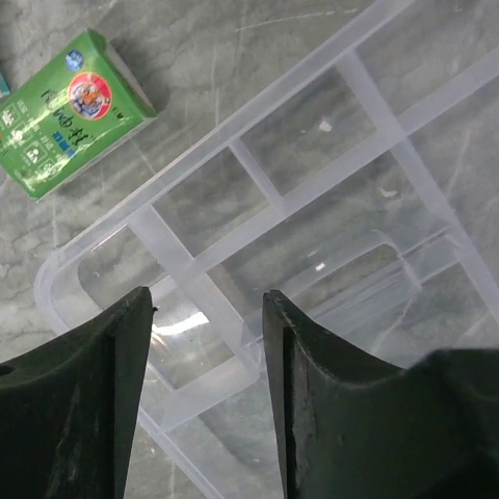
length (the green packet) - 2.3 inches
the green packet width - 1.3 inches
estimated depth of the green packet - 5.5 inches
